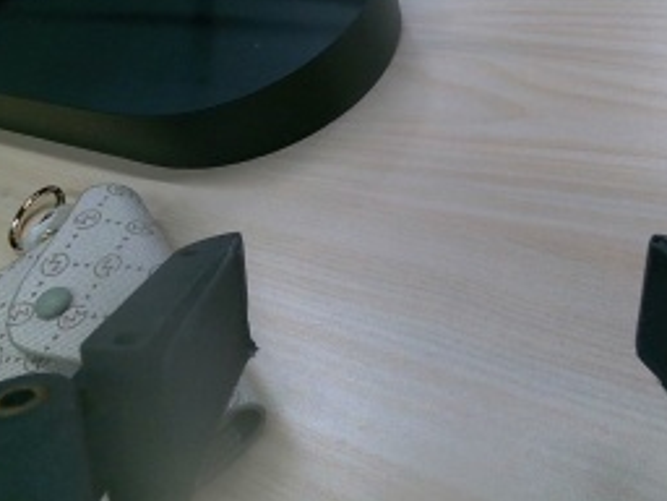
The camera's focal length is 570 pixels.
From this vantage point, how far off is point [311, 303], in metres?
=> about 0.183 m
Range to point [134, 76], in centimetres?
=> about 28.4 cm
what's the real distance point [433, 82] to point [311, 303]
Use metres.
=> about 0.107 m
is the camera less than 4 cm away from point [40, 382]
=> no
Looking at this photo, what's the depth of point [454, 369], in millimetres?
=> about 157 mm
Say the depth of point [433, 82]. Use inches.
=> about 8.9 in
